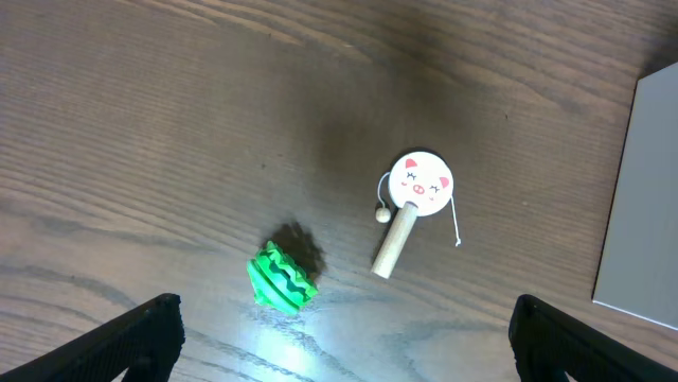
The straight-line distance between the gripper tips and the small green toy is 139 mm.
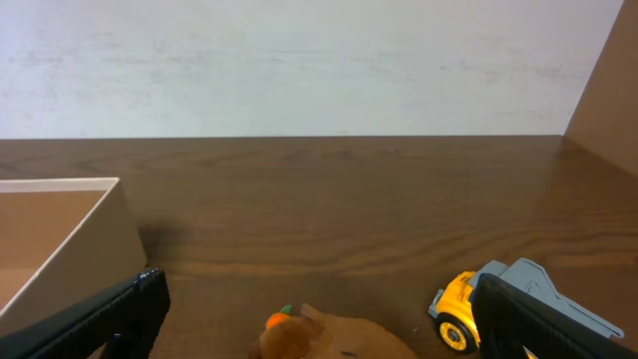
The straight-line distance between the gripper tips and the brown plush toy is 117 mm.
